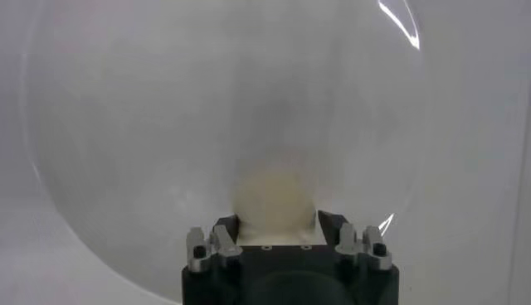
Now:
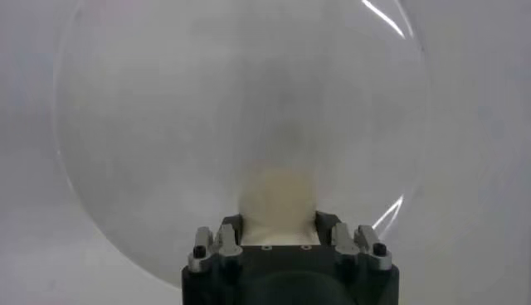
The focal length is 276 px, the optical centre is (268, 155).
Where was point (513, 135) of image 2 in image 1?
[503, 146]
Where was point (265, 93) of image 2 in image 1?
[264, 89]
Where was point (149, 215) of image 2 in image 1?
[131, 217]
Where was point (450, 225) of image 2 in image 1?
[439, 233]
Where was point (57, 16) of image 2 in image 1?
out of view
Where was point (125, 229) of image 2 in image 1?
[103, 232]
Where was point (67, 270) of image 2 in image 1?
[31, 278]
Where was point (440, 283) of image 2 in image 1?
[426, 290]
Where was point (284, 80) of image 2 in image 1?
[286, 77]
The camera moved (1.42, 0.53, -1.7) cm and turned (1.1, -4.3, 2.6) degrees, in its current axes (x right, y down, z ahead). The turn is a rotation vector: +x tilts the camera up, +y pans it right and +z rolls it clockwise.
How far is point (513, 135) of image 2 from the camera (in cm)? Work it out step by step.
Same point in image 1: (503, 146)
Lens distortion: small
Corrected for the turn = (503, 146) rotated by (-1.1, 4.3, -2.6) degrees = (540, 139)
Shift in x = 540 − 513 = 27 px
Pixels from centre = 540 − 268 = 272 px
Depth = (focal length × move right − pixels from centre × move ahead) / shift = (276 × 1.42 − 272 × (-1.7)) / 27 = (391.92 − (-462.4)) / 27 = 854.32 / 27 = 31.6 cm
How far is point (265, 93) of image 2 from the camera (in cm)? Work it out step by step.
Same point in image 1: (264, 89)
Lens distortion: small
Corrected for the turn = (264, 89) rotated by (-1.1, 4.3, -2.6) degrees = (282, 94)
Shift in x = 282 − 265 = 17 px
Pixels from centre = 282 − 268 = 14 px
Depth = (focal length × move right − pixels from centre × move ahead) / shift = (276 × 1.42 − 14 × (-1.7)) / 17 = (391.92 − (-23.8)) / 17 = 415.72 / 17 = 24.5 cm
